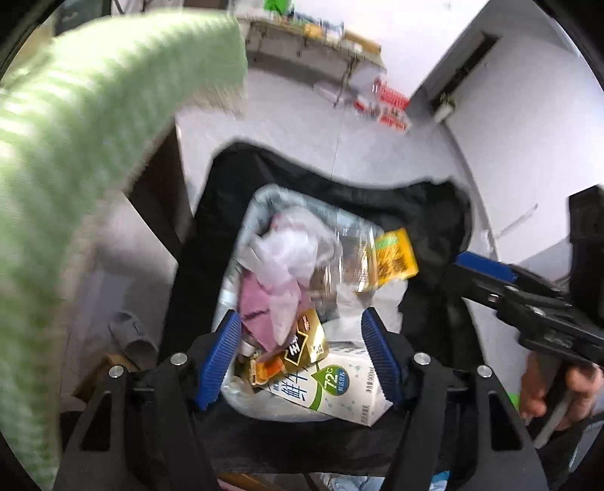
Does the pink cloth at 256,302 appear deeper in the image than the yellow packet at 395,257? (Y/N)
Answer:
N
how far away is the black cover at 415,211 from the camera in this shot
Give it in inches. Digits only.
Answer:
15.5
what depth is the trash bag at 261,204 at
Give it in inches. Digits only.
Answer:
10.8
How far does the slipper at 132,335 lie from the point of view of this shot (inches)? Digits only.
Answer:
21.1
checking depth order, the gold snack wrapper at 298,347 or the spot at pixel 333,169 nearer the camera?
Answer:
gold snack wrapper at 298,347
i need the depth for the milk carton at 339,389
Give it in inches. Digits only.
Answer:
8.1
